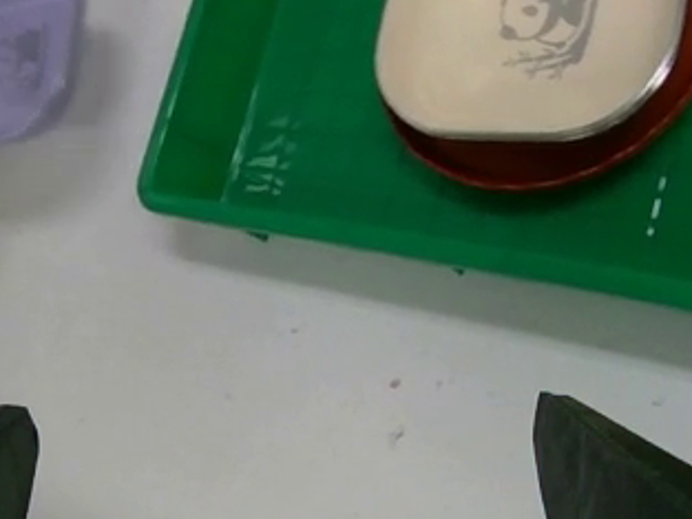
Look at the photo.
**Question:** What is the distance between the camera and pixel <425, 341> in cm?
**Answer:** 44.8cm

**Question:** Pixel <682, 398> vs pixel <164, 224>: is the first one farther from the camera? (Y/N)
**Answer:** N

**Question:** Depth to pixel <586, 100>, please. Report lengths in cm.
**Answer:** 39.8cm

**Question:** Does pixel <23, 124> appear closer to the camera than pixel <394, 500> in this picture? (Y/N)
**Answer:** N

